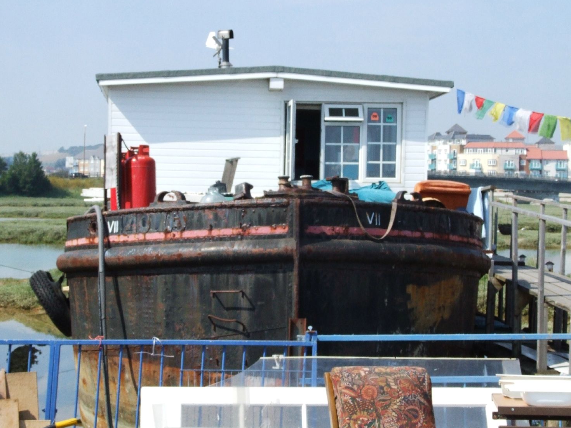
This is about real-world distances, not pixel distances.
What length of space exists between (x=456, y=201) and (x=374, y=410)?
6.07m

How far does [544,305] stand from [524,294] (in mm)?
1186

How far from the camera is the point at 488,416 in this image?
4692 mm

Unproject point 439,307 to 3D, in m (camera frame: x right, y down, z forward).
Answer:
(1.46, 0.88, 7.63)

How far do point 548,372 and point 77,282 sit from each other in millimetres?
5347

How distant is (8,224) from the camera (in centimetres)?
4295

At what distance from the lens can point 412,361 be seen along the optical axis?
219 inches

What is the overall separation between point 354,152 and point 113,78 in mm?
3343

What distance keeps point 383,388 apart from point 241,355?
3.14 meters

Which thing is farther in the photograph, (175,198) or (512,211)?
(512,211)

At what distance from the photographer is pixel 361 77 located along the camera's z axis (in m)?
10.6

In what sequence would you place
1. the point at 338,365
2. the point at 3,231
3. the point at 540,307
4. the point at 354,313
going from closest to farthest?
1. the point at 338,365
2. the point at 354,313
3. the point at 540,307
4. the point at 3,231

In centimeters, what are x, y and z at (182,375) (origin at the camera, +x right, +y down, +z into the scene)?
(-90, 141, 707)

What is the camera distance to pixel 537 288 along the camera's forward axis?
10.2 metres

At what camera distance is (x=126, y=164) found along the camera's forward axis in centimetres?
863

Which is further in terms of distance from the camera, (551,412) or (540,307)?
(540,307)

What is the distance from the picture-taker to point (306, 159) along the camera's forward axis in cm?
1406

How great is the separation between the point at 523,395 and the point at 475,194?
685 centimetres

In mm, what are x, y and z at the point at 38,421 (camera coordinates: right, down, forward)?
(-1816, 1527, 5924)

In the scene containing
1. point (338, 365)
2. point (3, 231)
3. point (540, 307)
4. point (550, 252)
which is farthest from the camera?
point (3, 231)

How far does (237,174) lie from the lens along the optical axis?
10.9 metres

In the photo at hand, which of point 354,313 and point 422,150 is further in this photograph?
point 422,150

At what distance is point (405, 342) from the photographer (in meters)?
7.37
